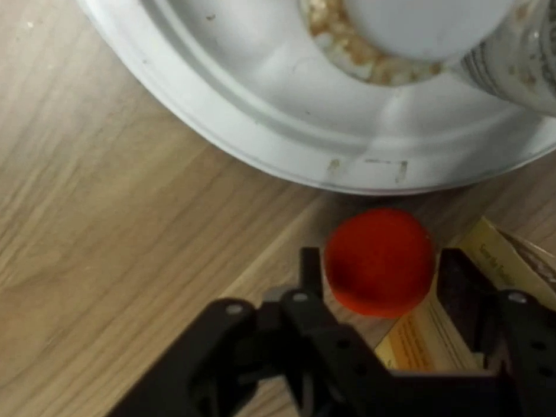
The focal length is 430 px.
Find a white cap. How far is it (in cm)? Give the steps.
Pixel: (422, 30)
Endpoints: (357, 30), (492, 30)
Size in the image = 492 - 357 = 135 px
Physical size ≈ 2.1 cm
Distance from the camera = focal length × physical size / size in the image = 430 × 2.1 / 135 = 6.7 cm
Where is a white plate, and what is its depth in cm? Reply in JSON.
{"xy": [340, 135], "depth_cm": 16.3}
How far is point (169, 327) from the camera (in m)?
0.215
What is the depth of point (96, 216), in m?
0.185
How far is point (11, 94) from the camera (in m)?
0.161
